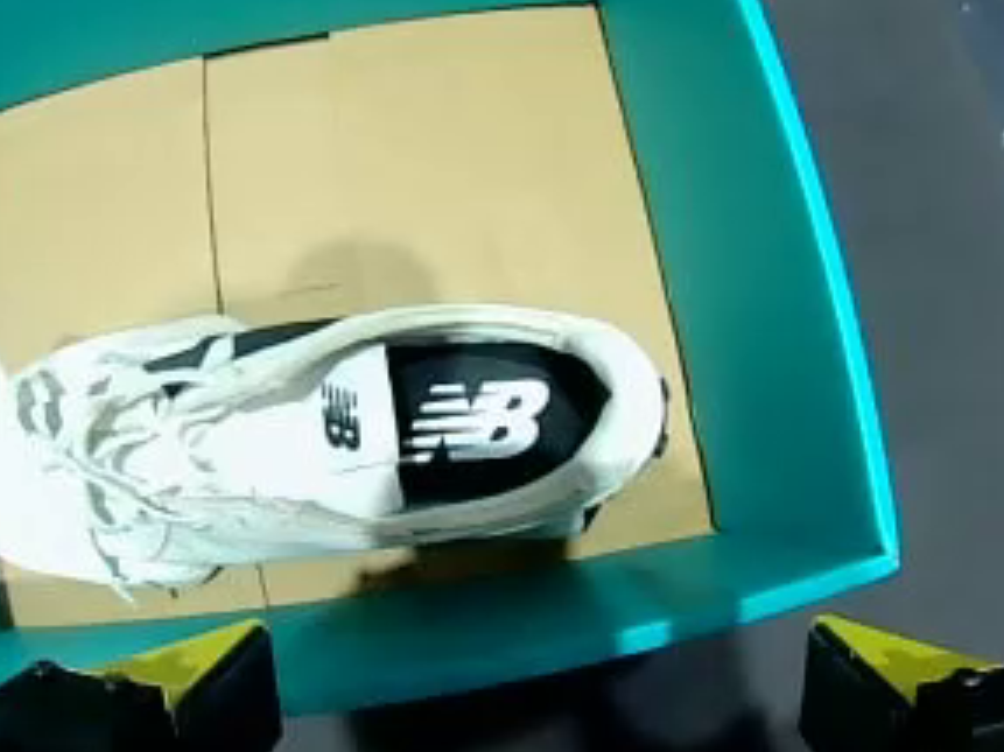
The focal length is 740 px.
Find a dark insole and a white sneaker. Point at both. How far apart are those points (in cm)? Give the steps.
Dark insole: at (491, 417), depth ≈ 28.0 cm
White sneaker: at (180, 452), depth ≈ 23.0 cm
Offset across the image ≈ 10.4 cm
Depth offset = 28.0 − 23.0 = 5.0 cm
Straight-line distance = √(offset across the image² + depth offset²) = √(10.4² + 5.0²) = 11.5 cm
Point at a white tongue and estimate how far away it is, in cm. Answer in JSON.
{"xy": [327, 445], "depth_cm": 22.2}
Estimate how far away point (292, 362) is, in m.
0.226
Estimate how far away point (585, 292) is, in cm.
34.9
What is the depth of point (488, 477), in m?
0.277
